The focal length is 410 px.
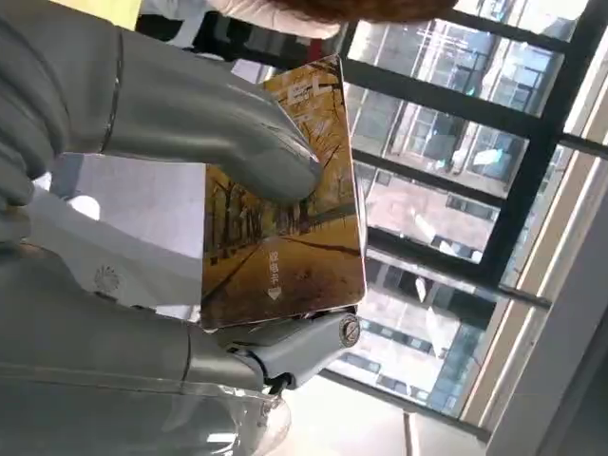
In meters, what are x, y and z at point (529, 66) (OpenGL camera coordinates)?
(1.787, 1.283, -3.180)

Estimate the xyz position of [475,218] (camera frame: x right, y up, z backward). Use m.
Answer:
(1.472, 0.077, -3.472)

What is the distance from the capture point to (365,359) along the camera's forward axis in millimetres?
3866

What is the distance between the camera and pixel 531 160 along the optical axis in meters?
3.216

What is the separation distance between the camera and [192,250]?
3382mm

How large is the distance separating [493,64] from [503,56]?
3.67 inches

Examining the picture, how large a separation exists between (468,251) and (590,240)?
0.933 m

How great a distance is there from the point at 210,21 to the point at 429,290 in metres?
3.022

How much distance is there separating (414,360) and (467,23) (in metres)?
2.953

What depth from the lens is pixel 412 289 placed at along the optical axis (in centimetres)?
369.0

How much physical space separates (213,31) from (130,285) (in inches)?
33.28

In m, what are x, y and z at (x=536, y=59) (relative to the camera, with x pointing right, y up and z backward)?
(1.829, 1.328, -3.159)

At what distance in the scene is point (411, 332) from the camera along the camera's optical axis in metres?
3.743

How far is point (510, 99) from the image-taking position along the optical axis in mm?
3245

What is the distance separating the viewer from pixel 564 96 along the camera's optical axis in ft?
10.142

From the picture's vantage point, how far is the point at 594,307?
2834 millimetres

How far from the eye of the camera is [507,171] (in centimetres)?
333.1
